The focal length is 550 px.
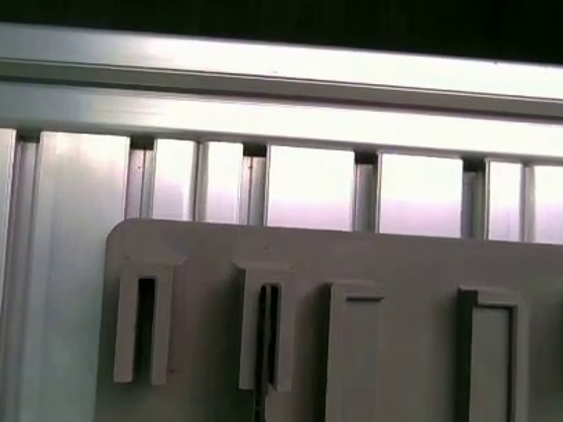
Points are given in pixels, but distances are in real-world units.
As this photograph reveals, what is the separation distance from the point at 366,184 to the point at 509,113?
6.0 centimetres

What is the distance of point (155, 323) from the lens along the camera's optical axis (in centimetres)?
15.4

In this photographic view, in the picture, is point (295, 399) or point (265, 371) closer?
point (265, 371)

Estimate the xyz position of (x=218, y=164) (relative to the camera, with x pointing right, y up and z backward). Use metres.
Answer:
(-0.022, 0.016, -0.191)

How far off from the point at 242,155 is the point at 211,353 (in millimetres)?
69

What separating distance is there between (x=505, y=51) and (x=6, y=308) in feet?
3.67

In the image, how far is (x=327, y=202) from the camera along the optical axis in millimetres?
195

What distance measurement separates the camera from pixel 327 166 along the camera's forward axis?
0.646 feet

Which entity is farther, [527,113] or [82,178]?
[527,113]

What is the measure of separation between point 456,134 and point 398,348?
8.0cm

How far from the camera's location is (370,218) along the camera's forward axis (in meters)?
0.20

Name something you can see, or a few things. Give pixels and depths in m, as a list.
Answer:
- ram (258, 414): 0.164 m

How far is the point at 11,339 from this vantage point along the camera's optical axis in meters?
0.17

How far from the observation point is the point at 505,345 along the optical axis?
0.18 meters

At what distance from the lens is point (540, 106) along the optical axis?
0.21 meters

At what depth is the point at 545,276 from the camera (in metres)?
0.20

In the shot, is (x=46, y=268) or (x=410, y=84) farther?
(x=410, y=84)

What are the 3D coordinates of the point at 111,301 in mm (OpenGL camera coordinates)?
(-56, -30, -175)
